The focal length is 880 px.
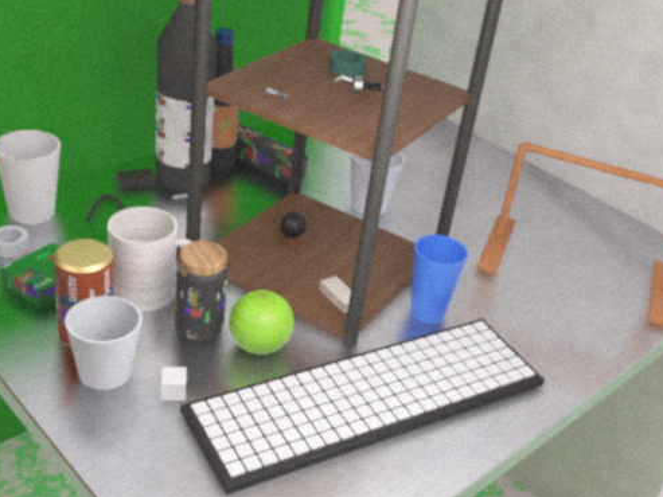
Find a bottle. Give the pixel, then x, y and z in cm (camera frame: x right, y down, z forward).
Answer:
(179, 96), at (-22.8, -22.9, 131.8)

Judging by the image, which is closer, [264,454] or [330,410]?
[264,454]

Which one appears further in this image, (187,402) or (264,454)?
(187,402)

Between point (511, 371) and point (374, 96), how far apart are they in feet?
1.283

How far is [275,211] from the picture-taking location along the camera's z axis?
1.371 meters

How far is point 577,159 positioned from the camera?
1258mm

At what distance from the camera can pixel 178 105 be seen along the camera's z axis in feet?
4.352

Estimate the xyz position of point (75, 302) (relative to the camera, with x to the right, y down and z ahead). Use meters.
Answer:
(-0.297, 0.063, 1.030)

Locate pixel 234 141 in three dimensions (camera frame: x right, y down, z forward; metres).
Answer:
(-0.161, -0.178, 1.468)

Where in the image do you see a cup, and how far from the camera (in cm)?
(28,175), 122.2 cm

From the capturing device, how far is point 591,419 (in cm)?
172.3

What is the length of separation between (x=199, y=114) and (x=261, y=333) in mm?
286

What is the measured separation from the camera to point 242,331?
1.067 m

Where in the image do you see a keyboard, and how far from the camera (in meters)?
[353,403], 1.029 meters

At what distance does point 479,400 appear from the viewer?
106.5cm

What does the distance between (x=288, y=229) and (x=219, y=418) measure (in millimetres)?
380

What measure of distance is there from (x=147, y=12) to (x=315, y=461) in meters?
0.943

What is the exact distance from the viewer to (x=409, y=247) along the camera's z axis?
1332 millimetres

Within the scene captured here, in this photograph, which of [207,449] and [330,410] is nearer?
[207,449]

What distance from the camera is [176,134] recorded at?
1354mm
